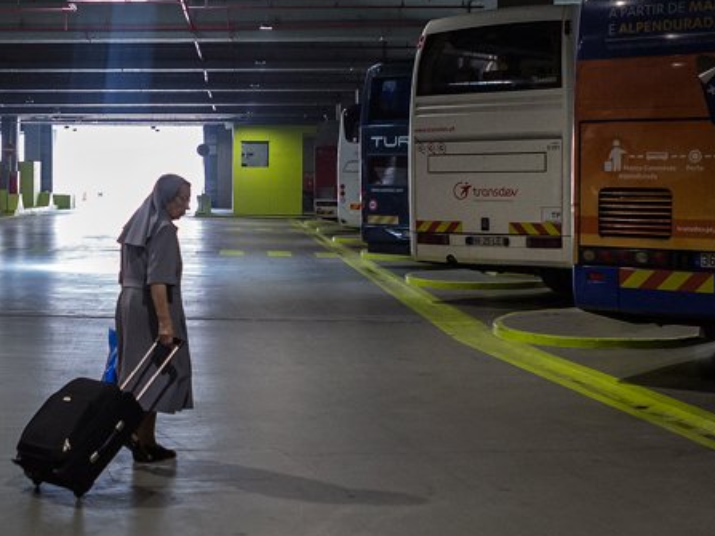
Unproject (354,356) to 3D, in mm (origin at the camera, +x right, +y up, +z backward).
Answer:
(-40, -884, -14530)

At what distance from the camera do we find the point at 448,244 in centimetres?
1951

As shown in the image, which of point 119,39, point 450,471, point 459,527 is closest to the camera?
point 459,527

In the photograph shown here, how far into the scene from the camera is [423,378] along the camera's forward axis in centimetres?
1293

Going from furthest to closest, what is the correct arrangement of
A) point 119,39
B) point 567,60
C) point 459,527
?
point 119,39, point 567,60, point 459,527

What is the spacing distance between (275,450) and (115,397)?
184 cm

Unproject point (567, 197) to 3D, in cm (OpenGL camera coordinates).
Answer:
(256, 86, -1859)

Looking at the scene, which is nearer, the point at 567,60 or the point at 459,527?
the point at 459,527

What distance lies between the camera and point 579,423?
10647 millimetres

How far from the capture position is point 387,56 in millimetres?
45397

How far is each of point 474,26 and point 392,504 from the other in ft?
40.8

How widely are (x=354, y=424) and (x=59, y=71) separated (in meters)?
39.1

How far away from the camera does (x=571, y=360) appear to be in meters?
14.3

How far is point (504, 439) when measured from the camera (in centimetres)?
982

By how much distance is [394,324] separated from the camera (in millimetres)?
18108

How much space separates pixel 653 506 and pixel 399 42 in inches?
1311

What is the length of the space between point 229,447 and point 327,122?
68.9 m

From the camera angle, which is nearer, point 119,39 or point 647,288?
point 647,288

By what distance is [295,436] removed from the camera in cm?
967

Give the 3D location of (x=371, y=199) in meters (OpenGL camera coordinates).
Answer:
(0.26, 1.40, -29.99)

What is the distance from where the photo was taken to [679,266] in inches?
503

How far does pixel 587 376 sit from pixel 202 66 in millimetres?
34078
